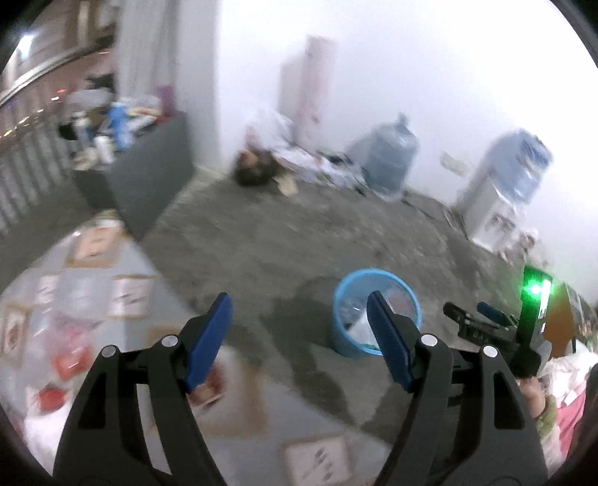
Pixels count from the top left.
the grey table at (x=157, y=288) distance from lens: 255 millimetres.
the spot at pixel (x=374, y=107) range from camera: 1126 millimetres.
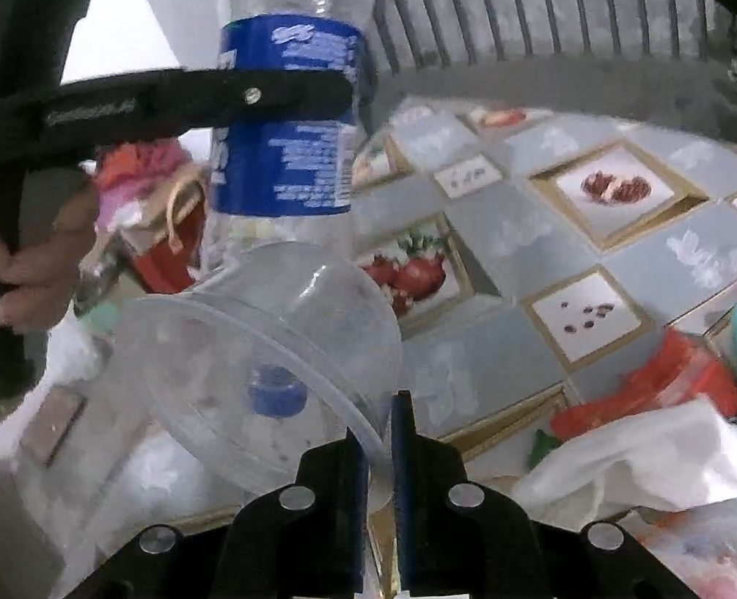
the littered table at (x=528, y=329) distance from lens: 277 millimetres.
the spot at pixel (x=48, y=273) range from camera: 146 millimetres.
